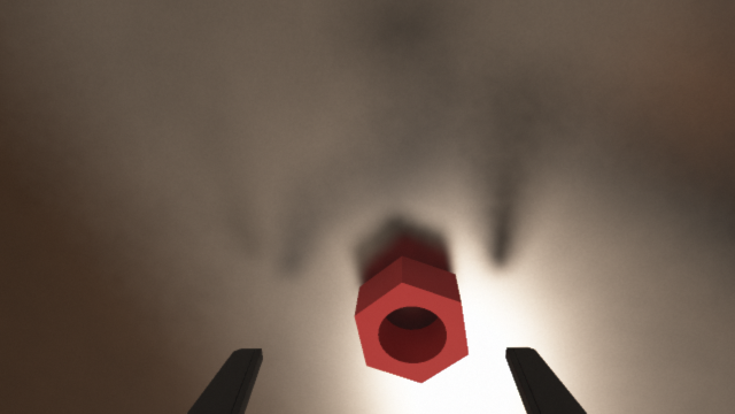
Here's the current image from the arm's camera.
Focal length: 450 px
For this image, determine the depth of the nut at pixel [405, 344]. In centimetres, please. Round it. Answer: 15
For this image, determine the depth of the point at [725, 363]. In centimetres, please. Round it. Answer: 15
For this image, determine the depth of the point at [354, 160]. In centimetres, please. Round it. Answer: 13
For this image, determine the depth of the point at [288, 378]. In centimetres, please. Round it. Answer: 17
For this image, determine the depth of the point at [204, 411]. In centimetres, please. Round it. Answer: 11
For this image, determine the depth of the point at [94, 112]. In centimetres, please. Round it. Answer: 14
